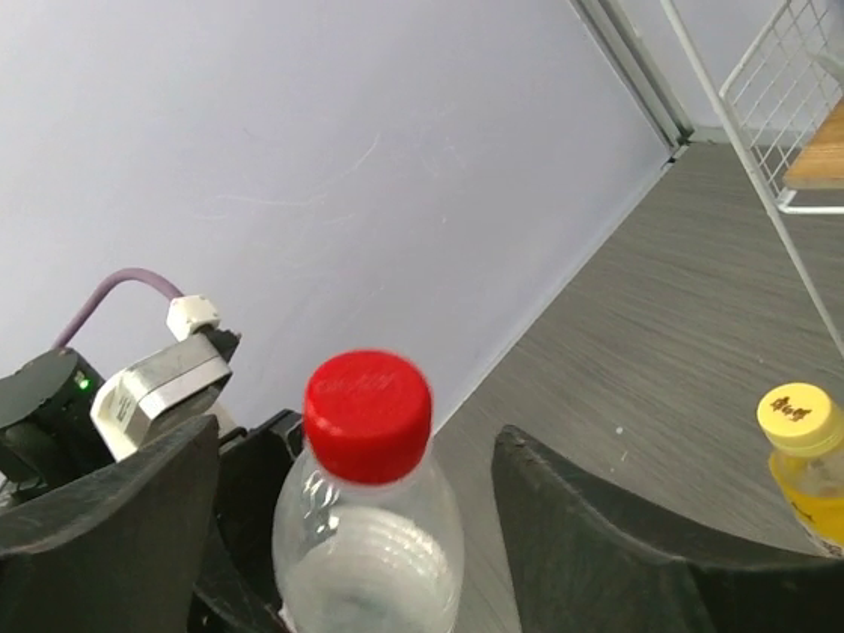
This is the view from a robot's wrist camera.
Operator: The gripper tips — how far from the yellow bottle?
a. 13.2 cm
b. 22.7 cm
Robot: b.
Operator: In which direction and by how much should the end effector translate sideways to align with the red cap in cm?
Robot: Right: 0.3 cm
